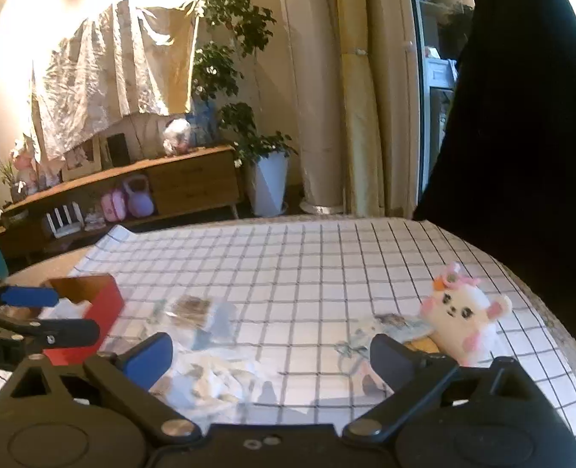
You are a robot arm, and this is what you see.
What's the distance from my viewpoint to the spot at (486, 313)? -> ~28.9 cm.
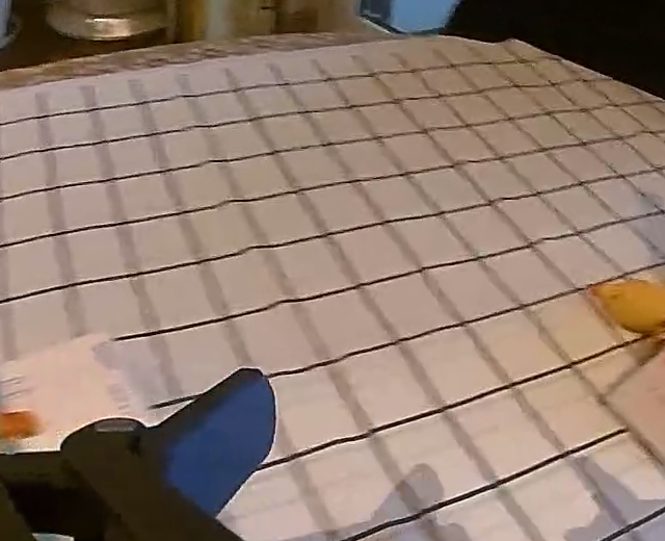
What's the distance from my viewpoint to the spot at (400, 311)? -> ~41.0 cm.
